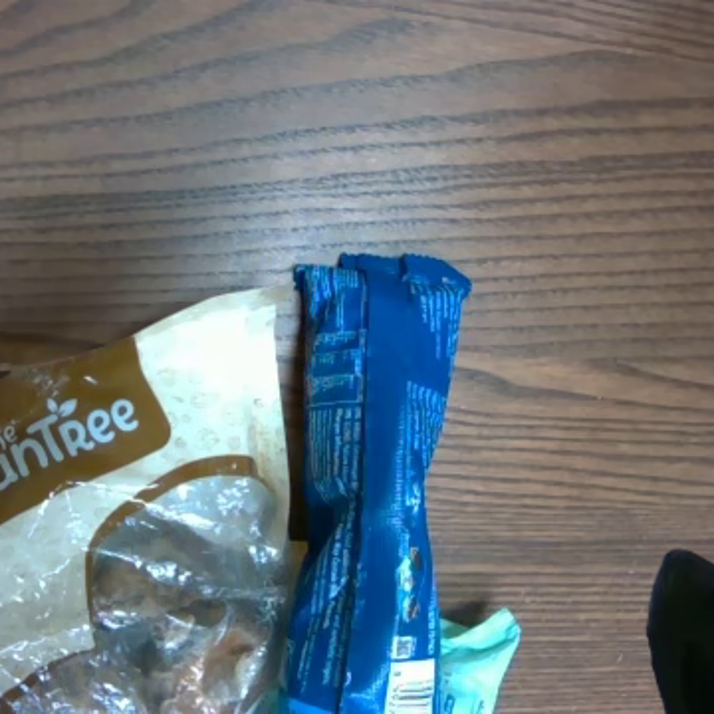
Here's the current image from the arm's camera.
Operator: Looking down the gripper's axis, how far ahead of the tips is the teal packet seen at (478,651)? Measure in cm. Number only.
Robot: 9.3
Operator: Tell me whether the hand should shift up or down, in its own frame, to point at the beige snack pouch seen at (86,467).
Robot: down
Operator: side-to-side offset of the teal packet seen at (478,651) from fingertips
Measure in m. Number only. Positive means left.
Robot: -0.065
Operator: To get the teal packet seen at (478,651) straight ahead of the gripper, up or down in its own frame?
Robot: down
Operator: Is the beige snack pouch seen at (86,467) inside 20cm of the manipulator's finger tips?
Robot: yes
